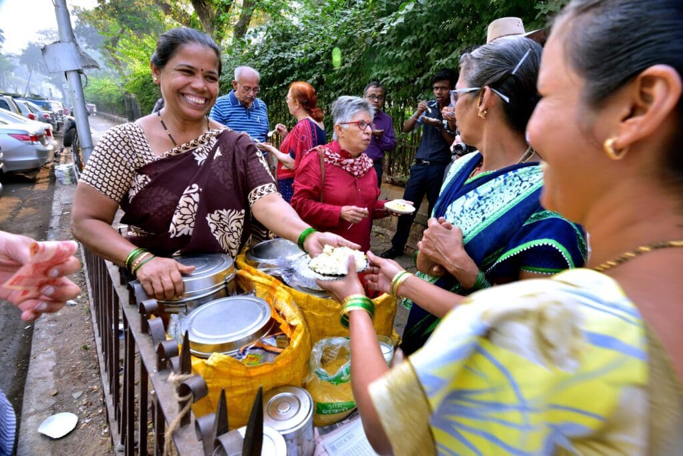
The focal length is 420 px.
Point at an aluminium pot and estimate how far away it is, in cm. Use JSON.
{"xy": [227, 325], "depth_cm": 124.9}
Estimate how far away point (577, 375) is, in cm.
60.4
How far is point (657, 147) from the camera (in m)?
0.69
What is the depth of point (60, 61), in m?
4.03
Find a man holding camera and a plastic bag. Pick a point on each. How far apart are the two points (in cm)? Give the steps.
Man holding camera: pixel (427, 156), depth ≈ 398.9 cm
Plastic bag: pixel (257, 373), depth ≈ 113.7 cm
Difference across the image ≈ 150.1 cm
Depth difference = 398.9 − 113.7 = 285.2 cm
Straight-line distance = √(difference across the image² + depth difference²) = √(150.1² + 285.2²) = 322.3 cm
